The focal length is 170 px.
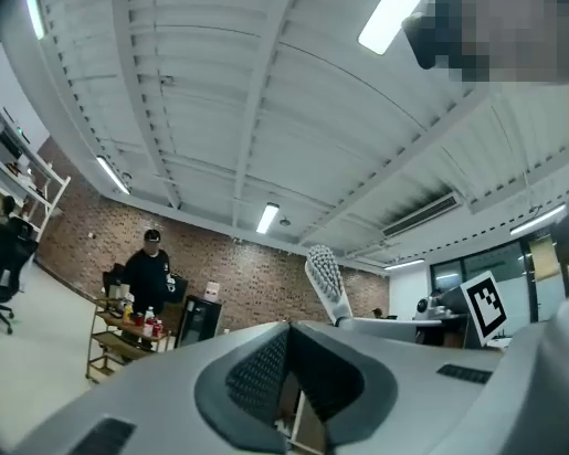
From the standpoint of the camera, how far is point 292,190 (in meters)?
4.110

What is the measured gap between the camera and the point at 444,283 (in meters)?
5.043

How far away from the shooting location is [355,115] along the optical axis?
7.073 feet

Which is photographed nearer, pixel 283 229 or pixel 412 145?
pixel 412 145

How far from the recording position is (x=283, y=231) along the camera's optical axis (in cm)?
634.4

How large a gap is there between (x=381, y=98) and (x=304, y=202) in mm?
2986

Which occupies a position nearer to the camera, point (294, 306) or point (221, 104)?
point (221, 104)

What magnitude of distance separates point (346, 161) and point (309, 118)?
110.8cm

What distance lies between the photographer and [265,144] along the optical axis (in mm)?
2982

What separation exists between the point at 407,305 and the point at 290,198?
7.197 m

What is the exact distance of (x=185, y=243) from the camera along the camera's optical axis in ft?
17.191

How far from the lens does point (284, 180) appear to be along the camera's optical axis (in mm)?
3833

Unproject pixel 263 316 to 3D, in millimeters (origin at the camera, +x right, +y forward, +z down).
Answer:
(-736, 5175, 2993)

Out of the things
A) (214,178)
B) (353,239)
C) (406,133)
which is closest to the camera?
(406,133)

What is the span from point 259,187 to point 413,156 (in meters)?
3.397

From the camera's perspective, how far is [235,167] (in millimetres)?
3655

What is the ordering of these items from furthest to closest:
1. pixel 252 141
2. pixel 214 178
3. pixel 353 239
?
pixel 353 239
pixel 214 178
pixel 252 141

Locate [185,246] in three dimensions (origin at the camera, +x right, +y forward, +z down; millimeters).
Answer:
(-3367, 5205, 624)

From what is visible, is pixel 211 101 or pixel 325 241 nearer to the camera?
pixel 211 101

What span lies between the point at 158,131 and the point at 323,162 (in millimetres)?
3558

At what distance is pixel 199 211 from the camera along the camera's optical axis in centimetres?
579.6

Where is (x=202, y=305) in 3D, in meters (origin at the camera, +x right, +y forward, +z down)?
(-1.280, 2.305, 1.191)

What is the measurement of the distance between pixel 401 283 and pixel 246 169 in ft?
27.022
